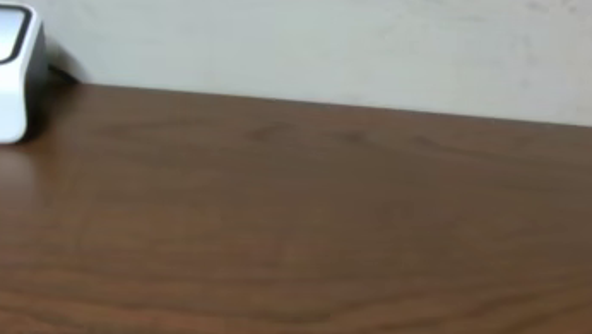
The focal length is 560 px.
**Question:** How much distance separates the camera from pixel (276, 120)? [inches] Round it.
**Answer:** 21 in

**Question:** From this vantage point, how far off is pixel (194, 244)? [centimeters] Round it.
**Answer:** 37 cm

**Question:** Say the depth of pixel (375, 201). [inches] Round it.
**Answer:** 17 in

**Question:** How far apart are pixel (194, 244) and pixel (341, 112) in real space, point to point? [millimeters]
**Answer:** 257 mm

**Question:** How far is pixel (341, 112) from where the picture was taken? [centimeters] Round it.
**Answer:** 57 cm

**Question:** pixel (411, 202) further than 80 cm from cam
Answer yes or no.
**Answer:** No

